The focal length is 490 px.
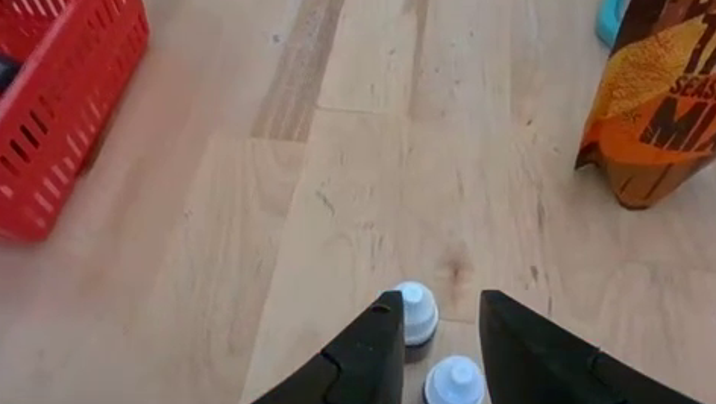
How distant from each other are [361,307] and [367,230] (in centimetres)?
3.4

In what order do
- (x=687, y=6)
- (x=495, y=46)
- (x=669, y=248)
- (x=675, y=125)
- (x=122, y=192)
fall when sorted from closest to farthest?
(x=687, y=6) → (x=675, y=125) → (x=669, y=248) → (x=122, y=192) → (x=495, y=46)

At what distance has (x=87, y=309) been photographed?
194 mm

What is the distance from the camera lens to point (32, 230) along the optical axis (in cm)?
20.1

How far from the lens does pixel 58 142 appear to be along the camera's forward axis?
0.206 metres

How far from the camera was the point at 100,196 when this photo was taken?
0.726 feet

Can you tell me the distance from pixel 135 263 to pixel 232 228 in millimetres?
40

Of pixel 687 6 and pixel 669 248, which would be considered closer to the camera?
pixel 687 6

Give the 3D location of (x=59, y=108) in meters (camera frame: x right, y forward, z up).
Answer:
(-0.116, 0.202, 0.036)

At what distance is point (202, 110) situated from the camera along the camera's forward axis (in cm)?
24.4

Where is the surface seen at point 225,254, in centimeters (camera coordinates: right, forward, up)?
(-5.3, 20.2, -2.1)

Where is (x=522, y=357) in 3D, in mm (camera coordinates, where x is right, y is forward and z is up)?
(27, 76, -25)

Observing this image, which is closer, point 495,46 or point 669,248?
point 669,248

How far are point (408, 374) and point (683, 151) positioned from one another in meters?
0.130

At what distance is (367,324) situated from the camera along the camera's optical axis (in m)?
0.085

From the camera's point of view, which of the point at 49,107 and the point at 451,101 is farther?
the point at 451,101

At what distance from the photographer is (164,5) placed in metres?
0.286

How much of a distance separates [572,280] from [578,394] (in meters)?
0.140

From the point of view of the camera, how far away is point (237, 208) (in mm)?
214

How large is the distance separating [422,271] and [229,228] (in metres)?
0.082

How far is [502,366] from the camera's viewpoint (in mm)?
86

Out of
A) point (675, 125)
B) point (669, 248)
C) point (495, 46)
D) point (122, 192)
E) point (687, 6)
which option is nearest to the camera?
point (687, 6)

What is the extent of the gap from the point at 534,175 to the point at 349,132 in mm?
86
